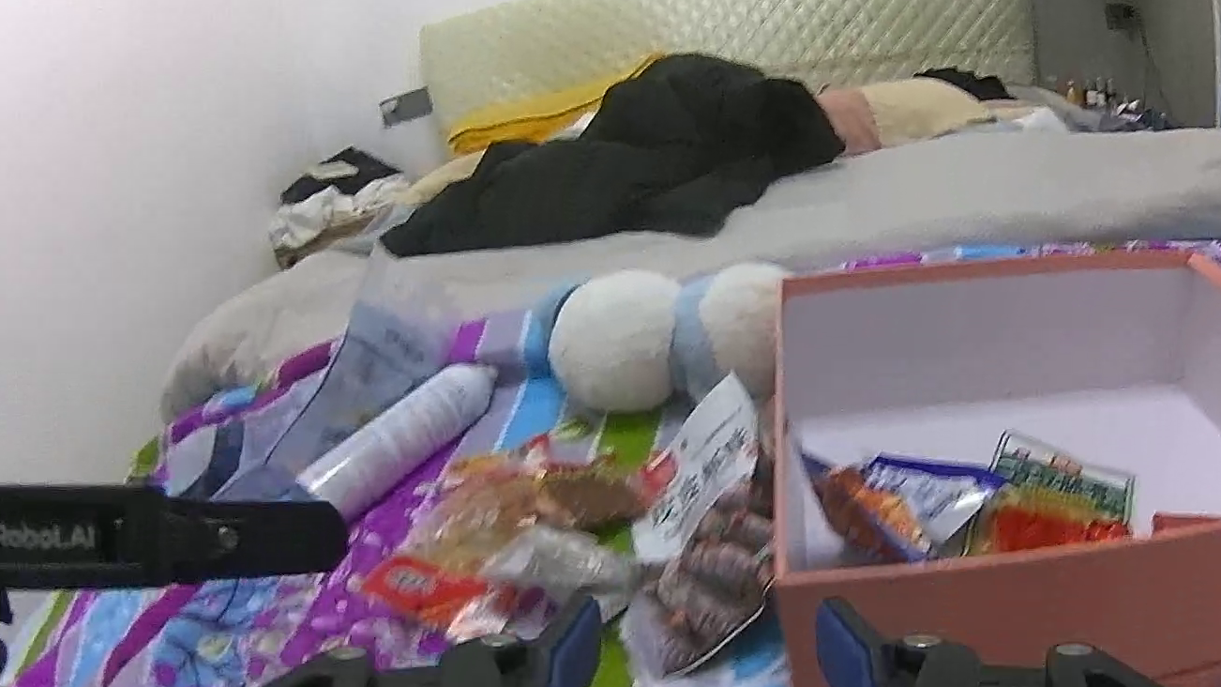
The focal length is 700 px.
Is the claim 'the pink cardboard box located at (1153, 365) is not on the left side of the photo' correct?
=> yes
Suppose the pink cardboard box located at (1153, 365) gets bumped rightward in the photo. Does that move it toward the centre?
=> no
